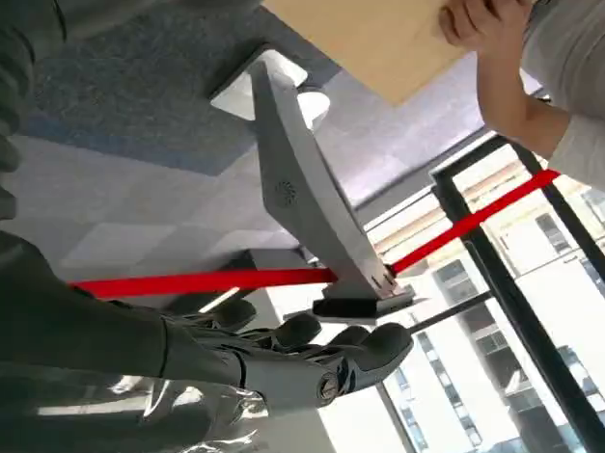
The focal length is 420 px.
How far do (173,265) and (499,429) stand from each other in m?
2.879

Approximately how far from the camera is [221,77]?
156.7cm

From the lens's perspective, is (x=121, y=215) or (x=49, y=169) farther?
(x=121, y=215)

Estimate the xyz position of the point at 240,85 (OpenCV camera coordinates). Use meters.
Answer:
(-0.237, -0.541, 1.599)

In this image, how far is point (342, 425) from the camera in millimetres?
3094

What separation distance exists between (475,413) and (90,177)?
3.374 m

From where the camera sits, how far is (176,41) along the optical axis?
1.343 metres

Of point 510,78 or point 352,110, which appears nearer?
point 510,78

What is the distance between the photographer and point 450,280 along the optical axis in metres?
3.667

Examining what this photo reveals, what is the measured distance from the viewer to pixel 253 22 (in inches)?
55.26

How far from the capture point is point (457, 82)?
2.464 m

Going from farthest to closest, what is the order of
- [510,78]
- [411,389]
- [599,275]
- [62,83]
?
[411,389]
[599,275]
[62,83]
[510,78]

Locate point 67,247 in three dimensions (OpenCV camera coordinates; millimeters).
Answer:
(-1247, 110, 2186)

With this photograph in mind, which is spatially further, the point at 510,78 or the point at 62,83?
the point at 62,83

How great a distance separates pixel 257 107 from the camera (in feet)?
5.088

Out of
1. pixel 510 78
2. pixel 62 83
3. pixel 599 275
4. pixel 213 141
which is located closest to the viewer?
pixel 510 78

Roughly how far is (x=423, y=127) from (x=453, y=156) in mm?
833

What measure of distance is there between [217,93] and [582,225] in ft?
9.081

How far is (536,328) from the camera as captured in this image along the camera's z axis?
3053 mm

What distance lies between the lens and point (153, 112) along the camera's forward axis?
1.576 m

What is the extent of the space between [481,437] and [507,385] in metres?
0.493

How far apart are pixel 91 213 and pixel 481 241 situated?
277.8 cm

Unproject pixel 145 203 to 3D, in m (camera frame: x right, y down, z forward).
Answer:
(-0.803, -0.116, 2.120)
